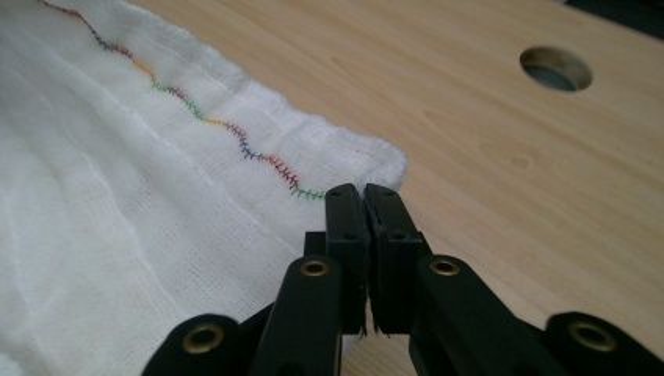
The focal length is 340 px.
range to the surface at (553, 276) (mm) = 159
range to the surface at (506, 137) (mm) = 205
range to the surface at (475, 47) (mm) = 251
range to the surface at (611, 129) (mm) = 211
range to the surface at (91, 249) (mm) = 145
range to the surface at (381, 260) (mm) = 76
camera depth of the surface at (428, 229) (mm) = 170
